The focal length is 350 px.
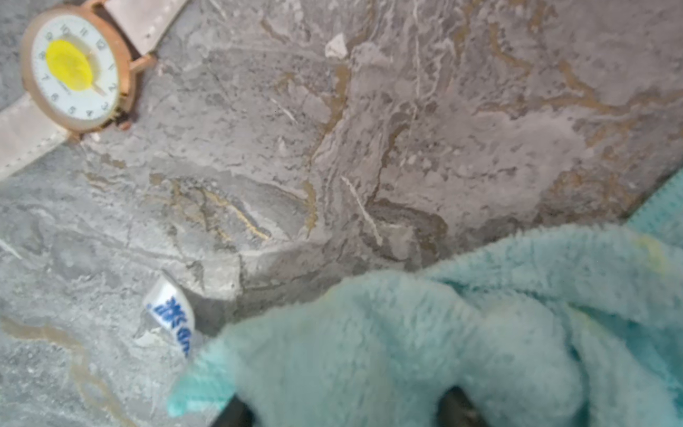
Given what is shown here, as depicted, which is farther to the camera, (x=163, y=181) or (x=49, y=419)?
(x=49, y=419)

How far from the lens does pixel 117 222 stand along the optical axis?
12.0 cm

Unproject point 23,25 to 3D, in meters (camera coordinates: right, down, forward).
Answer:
(-0.094, -0.052, 0.106)

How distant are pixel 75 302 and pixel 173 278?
40mm

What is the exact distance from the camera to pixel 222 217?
0.115m

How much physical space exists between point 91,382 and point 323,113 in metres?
0.132

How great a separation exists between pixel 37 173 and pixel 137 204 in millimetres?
35

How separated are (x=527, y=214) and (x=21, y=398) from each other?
0.201m

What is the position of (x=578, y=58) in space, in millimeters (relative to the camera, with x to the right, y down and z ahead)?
(63, -38, 91)

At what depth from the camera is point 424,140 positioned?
0.101 meters

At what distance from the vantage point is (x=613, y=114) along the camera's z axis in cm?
9.4

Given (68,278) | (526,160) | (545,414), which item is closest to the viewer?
(545,414)

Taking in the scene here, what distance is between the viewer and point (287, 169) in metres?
0.108

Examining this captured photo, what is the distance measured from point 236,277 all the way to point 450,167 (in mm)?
77

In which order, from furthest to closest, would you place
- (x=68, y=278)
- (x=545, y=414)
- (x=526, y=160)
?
(x=68, y=278), (x=526, y=160), (x=545, y=414)

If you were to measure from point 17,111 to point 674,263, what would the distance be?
0.607ft

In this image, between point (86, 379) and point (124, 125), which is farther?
point (86, 379)

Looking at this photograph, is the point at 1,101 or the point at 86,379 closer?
the point at 1,101

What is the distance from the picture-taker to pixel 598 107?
9.4 centimetres

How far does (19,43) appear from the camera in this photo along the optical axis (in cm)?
10.8

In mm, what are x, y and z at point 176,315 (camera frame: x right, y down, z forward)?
(-58, 34, 127)

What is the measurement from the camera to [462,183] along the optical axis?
0.339 feet

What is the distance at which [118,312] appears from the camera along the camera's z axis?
129 mm
